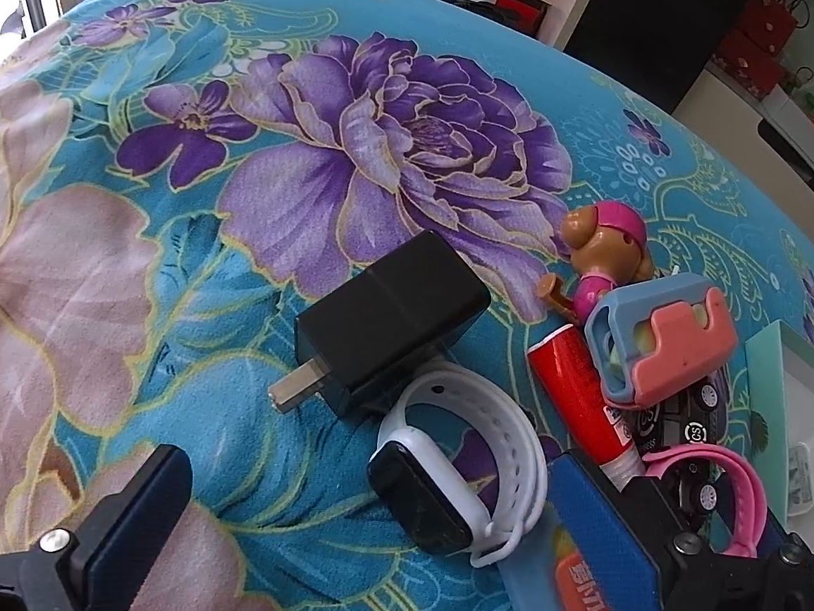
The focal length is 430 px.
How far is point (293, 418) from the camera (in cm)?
13.6
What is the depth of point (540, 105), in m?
0.244
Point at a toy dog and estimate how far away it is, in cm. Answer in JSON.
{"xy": [605, 233], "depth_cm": 15.9}
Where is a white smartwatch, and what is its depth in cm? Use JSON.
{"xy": [416, 482], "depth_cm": 10.6}
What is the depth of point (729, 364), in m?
0.187
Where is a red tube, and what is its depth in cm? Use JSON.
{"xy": [562, 364], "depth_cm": 14.4}
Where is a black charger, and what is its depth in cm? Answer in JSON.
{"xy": [366, 338], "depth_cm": 11.3}
